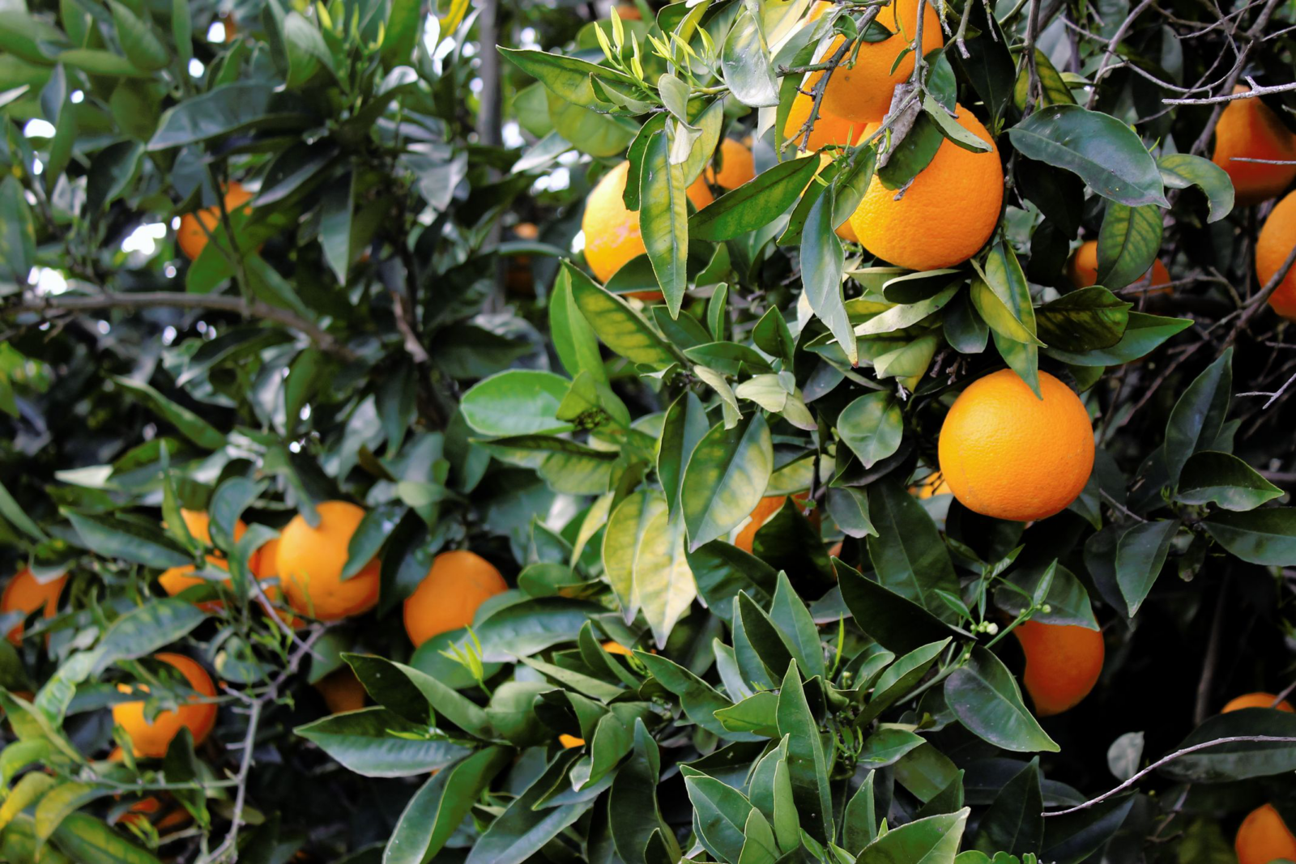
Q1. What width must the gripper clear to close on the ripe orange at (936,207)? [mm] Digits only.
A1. 76

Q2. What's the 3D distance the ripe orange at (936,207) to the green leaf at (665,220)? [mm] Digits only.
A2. 125

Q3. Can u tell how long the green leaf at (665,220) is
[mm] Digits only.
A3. 85

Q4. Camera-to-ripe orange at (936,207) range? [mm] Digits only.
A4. 621

